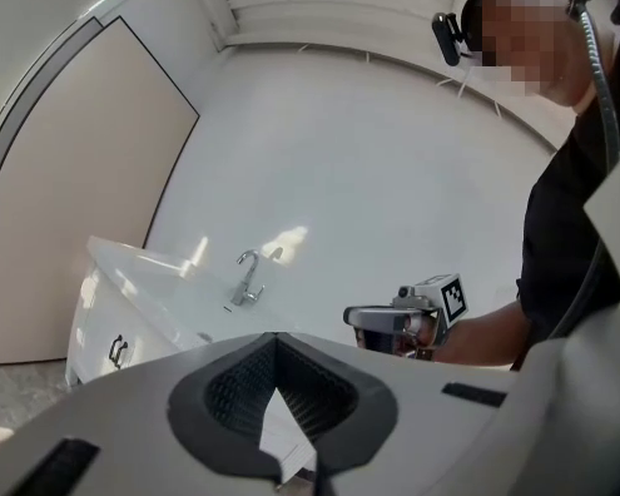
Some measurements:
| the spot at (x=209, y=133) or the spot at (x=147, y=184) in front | the spot at (x=147, y=184) |
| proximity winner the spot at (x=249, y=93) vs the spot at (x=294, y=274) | the spot at (x=294, y=274) |
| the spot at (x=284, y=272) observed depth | 90.3 cm |
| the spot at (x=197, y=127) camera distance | 111.1 cm |
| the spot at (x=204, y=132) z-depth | 109.6 cm |
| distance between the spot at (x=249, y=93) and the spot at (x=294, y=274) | 139.1 cm |
